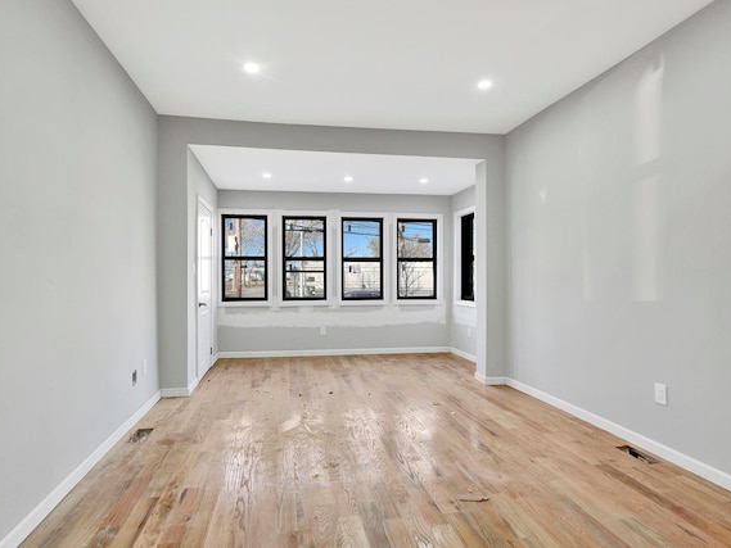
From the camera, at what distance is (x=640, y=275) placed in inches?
115

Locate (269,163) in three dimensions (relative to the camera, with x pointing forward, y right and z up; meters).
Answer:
(4.68, -1.07, 1.22)

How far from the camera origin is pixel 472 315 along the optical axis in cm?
597

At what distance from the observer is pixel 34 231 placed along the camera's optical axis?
6.38ft

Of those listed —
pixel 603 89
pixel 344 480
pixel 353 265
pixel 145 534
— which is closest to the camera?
pixel 145 534

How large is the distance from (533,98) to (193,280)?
3.65 m

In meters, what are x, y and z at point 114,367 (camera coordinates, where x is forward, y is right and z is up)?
(2.92, -1.75, -0.65)

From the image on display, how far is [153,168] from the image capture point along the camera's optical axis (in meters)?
3.86

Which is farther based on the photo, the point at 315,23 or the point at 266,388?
the point at 266,388

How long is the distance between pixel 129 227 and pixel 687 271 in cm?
381

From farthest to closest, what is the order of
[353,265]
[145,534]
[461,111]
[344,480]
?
[353,265] → [461,111] → [344,480] → [145,534]

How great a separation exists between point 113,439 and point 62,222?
1.56m

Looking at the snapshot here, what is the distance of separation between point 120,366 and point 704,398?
3.75 metres

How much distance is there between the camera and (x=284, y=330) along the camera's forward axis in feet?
20.1

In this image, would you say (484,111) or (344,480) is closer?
(344,480)

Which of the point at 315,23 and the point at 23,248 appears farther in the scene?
the point at 315,23

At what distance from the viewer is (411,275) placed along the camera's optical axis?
665 centimetres

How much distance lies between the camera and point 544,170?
13.1 feet

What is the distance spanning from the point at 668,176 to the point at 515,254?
6.03 feet

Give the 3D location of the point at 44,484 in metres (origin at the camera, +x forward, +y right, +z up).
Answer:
(2.02, -1.55, -1.02)

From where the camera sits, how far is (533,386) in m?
4.17

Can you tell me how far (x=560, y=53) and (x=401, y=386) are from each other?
327cm

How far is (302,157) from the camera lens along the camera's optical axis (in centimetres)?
446
